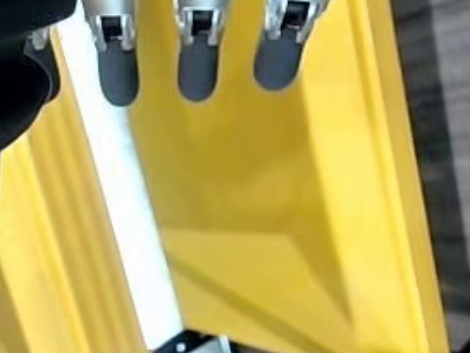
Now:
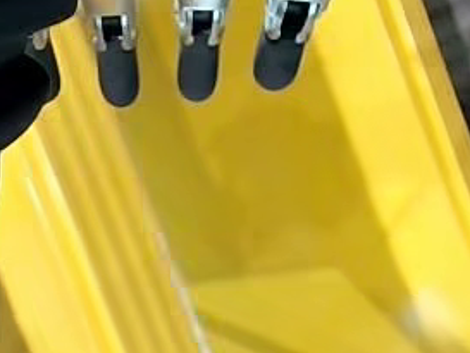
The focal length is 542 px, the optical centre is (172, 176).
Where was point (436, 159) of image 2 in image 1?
[377, 156]
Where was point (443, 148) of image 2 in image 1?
[384, 148]
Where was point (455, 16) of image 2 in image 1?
[432, 19]
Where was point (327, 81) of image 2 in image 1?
[299, 71]
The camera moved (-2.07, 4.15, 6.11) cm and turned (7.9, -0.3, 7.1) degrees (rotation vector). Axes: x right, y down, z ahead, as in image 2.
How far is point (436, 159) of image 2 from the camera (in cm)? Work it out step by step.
In image 1: (377, 156)
Lens distortion: small
With the camera's turn undone = (377, 156) rotated by (-7.9, 0.3, -7.1) degrees = (381, 205)
Shift in x = 381 - 436 = -55 px
Pixels from centre = 381 - 172 = 209 px
Depth = (focal length * move right - pixels from centre * move ahead) / shift = (542 * (-2.07) - 209 * 6.11) / (-55) = (-1121.94 - 1276.99) / (-55) = -2398.93 / (-55) = 43.6 cm
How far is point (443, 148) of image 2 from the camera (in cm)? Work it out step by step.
In image 1: (384, 148)
Lens distortion: small
With the camera's turn undone = (384, 148) rotated by (-7.9, 0.3, -7.1) degrees = (387, 196)
Shift in x = 387 - 443 = -56 px
Pixels from centre = 387 - 172 = 215 px
Depth = (focal length * move right - pixels from centre * move ahead) / shift = (542 * (-2.07) - 215 * 6.11) / (-56) = (-1121.94 - 1313.65) / (-56) = -2435.59 / (-56) = 43.5 cm
